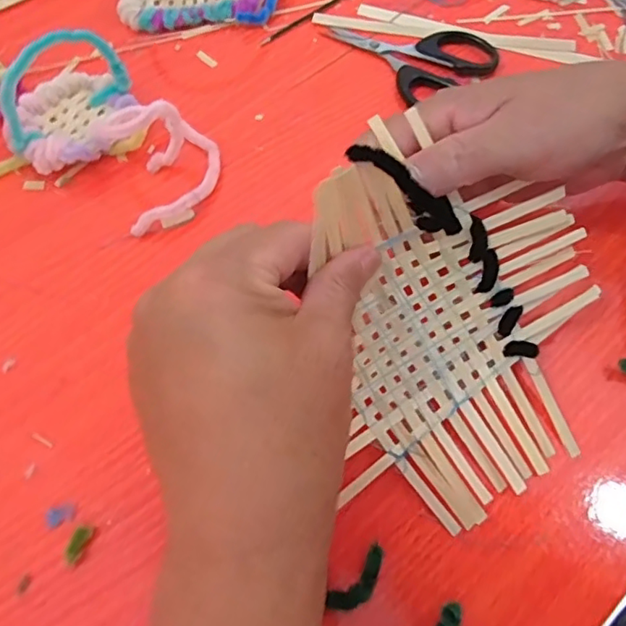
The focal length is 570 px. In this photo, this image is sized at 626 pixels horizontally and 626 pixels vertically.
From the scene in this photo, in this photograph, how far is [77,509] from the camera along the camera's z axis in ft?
0.89

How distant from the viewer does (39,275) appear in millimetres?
315

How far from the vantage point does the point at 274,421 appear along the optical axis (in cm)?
17.1

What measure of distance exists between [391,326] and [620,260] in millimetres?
135

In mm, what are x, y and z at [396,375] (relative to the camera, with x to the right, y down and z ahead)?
(39, 27, 262)

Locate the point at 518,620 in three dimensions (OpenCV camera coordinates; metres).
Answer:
(0.084, 0.123, 0.242)

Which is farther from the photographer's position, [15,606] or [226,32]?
[226,32]

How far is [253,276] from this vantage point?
0.619ft

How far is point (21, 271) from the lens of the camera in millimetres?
316

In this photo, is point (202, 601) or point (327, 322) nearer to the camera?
point (202, 601)

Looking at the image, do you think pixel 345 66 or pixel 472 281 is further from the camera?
pixel 345 66

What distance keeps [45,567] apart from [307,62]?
0.980 ft

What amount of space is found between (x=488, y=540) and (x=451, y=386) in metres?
0.07

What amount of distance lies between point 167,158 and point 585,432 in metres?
0.26

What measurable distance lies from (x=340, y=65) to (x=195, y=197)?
130 mm

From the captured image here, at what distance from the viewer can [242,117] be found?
342mm

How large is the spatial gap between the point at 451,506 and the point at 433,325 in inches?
3.08

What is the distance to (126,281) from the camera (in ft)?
1.01

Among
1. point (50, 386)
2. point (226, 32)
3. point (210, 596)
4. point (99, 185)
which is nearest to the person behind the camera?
point (210, 596)

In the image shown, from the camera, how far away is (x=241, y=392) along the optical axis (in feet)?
0.56

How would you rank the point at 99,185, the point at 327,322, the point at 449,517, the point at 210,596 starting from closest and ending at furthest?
the point at 210,596
the point at 327,322
the point at 449,517
the point at 99,185

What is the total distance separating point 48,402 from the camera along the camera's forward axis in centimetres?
28.9

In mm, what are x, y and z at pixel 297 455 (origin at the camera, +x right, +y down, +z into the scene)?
(-4, 40, 172)
